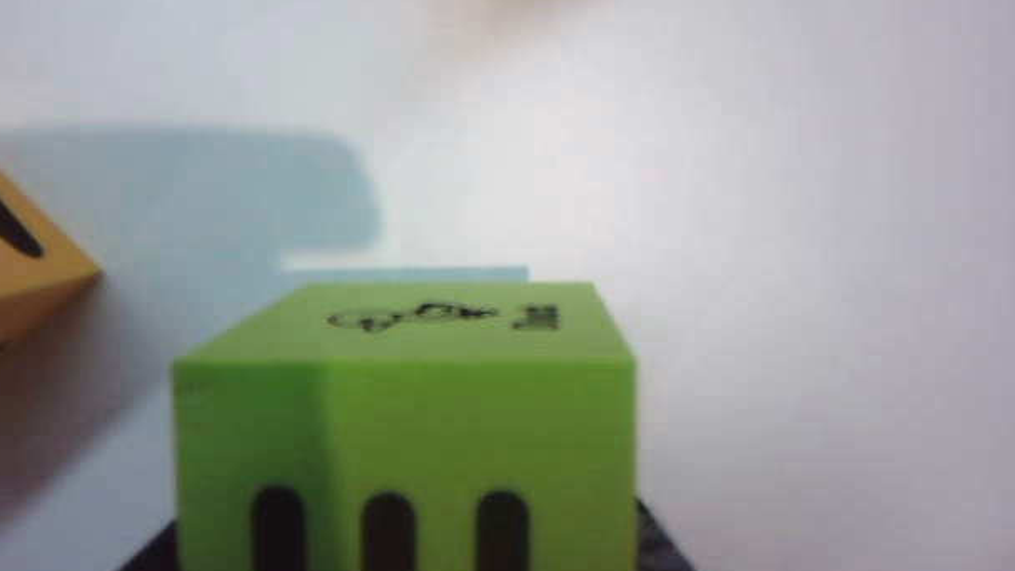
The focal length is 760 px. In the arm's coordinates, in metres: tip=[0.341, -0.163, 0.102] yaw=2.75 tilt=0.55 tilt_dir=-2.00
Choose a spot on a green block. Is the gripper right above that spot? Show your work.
Green block: pixel (441, 396)
Where the gripper would land: (421, 514)
Offset right in the image ≈ 0.003 m
Offset up in the image ≈ 0.017 m
Image right, in the arm's axes = (cos(yaw), sin(yaw)) = (cos(2.75), sin(2.75)) = (-0.924, 0.382)
Image up, in the arm's axes = (-sin(yaw), cos(yaw)) = (-0.382, -0.924)
Move = offset right × image right + offset up × image up = 0.003 × (-0.924, 0.382) + 0.017 × (-0.382, -0.924) = (-0.009, -0.015) m
New position = tip + move = (0.341, -0.163) + (-0.009, -0.015) = (0.332, -0.178) m
Length of the move = √((-0.009)² + (-0.015)²) = 0.017 m
Lined up (within 0.02 m)? 0.017 < 0.02, so yes
